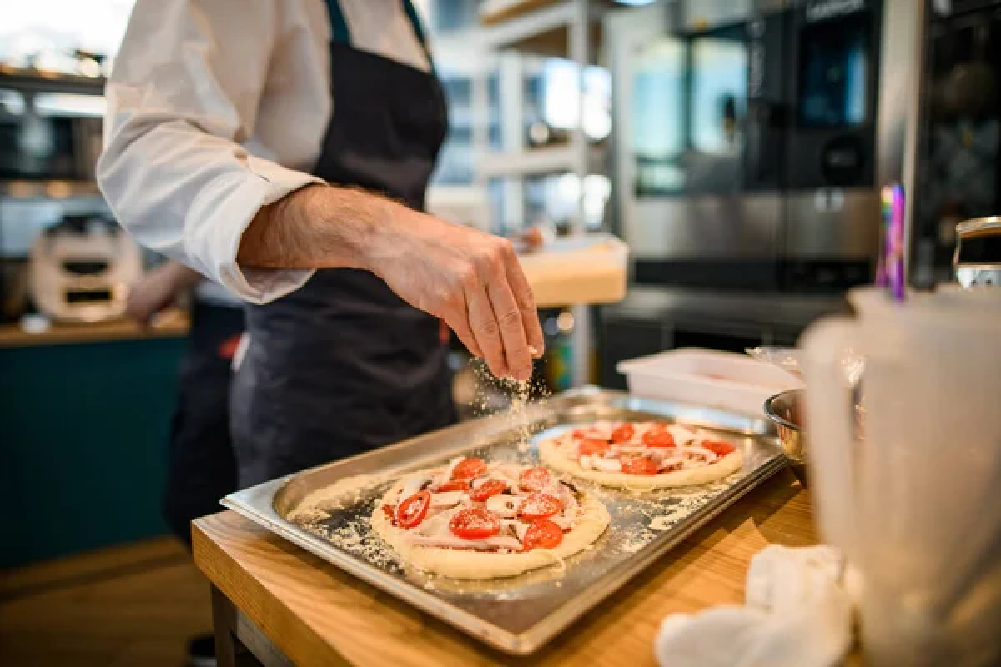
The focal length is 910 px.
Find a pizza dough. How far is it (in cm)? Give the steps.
Pixel: (489, 549)
Edge pixels: (372, 527), (606, 527)
Size in the image = 606 − 372 = 234 px
True size ≈ 19.9 cm
Depth = focal length × true size ÷ size in the image = 910 × 19.9 ÷ 234 = 77.4 cm
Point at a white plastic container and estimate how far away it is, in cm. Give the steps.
Pixel: (708, 379)
Edge pixels: (616, 369), (801, 386)
Size in the image = √((801 − 616)² + (386 − 369)²) = 186 px
True size ≈ 24.2 cm
Depth = focal length × true size ÷ size in the image = 910 × 24.2 ÷ 186 = 118.4 cm
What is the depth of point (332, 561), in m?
0.722
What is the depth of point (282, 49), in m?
1.109
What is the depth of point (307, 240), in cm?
86.4
